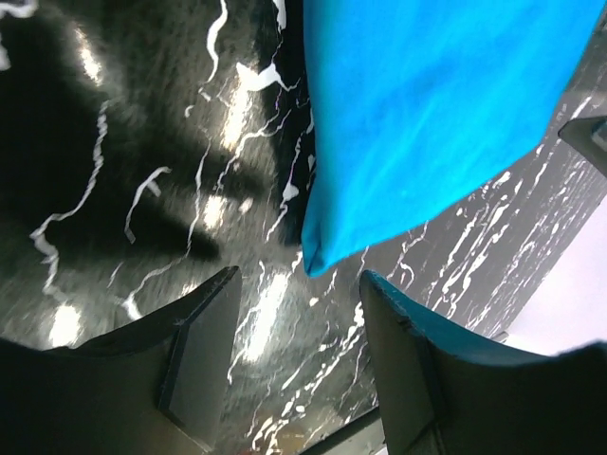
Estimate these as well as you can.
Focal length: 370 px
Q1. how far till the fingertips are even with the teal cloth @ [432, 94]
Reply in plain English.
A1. The remaining forward travel before the fingers are even with the teal cloth is 52 mm.

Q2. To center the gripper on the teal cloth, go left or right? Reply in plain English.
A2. Relative to the end effector, the teal cloth falls on the right.

